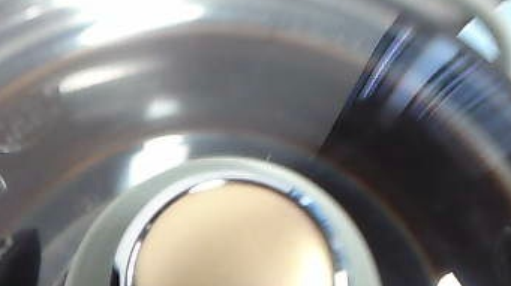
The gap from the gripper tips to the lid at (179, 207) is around 2.0 centimetres.
